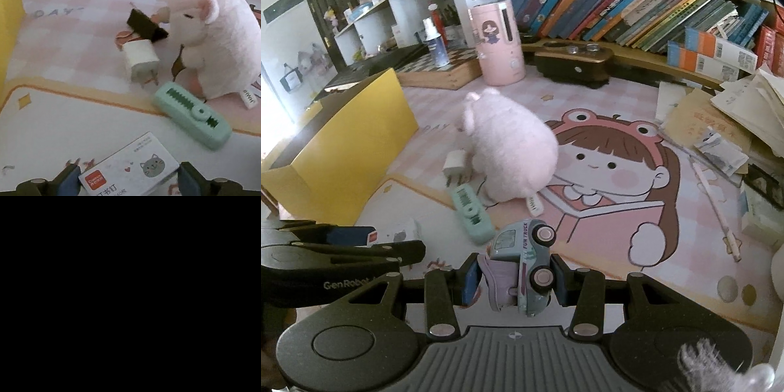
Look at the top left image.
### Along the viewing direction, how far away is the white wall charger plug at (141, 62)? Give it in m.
0.220 m.

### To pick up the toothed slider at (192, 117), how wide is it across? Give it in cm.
2.7 cm.

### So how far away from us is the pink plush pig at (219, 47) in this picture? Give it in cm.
18.9 cm.

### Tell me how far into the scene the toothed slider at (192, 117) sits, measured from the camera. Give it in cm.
19.9 cm.

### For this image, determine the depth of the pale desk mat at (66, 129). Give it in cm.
20.5 cm.

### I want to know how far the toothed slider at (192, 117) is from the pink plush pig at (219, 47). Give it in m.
0.057 m.

